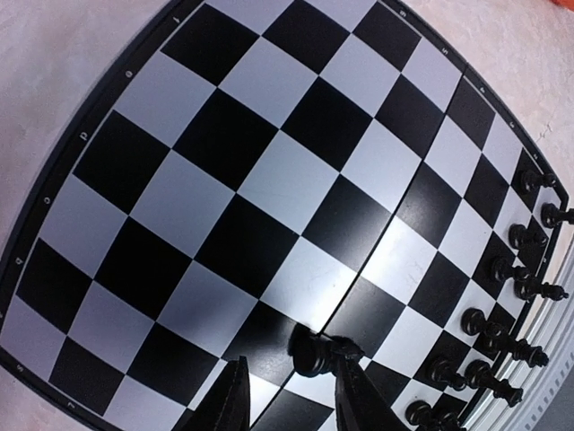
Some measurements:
Under 28 cm from the camera, the spot at (x=91, y=52)? -> Yes
From this vantage point, how far off is the spot at (x=64, y=317)? -> 10.9 cm
For this image, determine the depth of the spot at (x=128, y=59). -> 11.2 cm
Farther one, the spot at (x=75, y=279) or the spot at (x=467, y=224)? -> The spot at (x=467, y=224)
How far would I have to move to get from the spot at (x=128, y=59) to the spot at (x=378, y=233) in a straight line? -> 13.4 cm
Tell me how far into the scene the spot at (x=137, y=360) sits, measured from the camera. -> 11.7 cm
